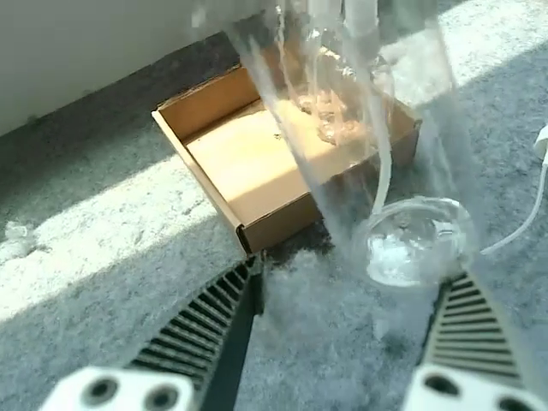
- The cardboard box @ (x=215, y=103): less than 6 inches from camera? Write 1 for yes and 0 for no.
- 0
- The spot at (x=394, y=384): less than 16 inches from camera? Write 1 for yes and 0 for no.
- 1
- The spot at (x=48, y=339): less than 20 inches from camera? Write 1 for yes and 0 for no.
- 1
- The spot at (x=271, y=259): less than 5 inches from camera? Write 1 for yes and 0 for no.
- 0
- The spot at (x=169, y=95): less than 30 inches from camera? Write 1 for yes and 0 for no.
- 1
- The spot at (x=288, y=357): less than 5 inches from camera? Write 1 for yes and 0 for no.
- 0
- I need to know if the spot at (x=9, y=20) is closer than 8 inches to the camera. Write 1 for yes and 0 for no.
- 0
- please estimate depth for the spot at (x=147, y=290)
- 10.8 inches
